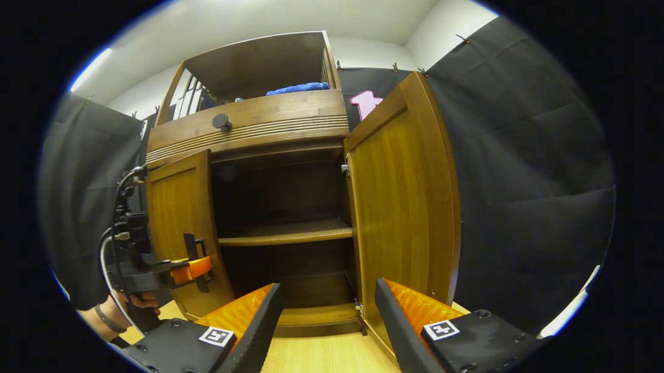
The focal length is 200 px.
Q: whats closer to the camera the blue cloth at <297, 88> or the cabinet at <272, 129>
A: cabinet
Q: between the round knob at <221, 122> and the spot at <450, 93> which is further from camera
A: spot at <450, 93>
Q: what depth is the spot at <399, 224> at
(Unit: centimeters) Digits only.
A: 23.6
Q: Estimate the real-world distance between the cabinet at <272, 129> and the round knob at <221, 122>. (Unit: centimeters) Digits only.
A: 12.7
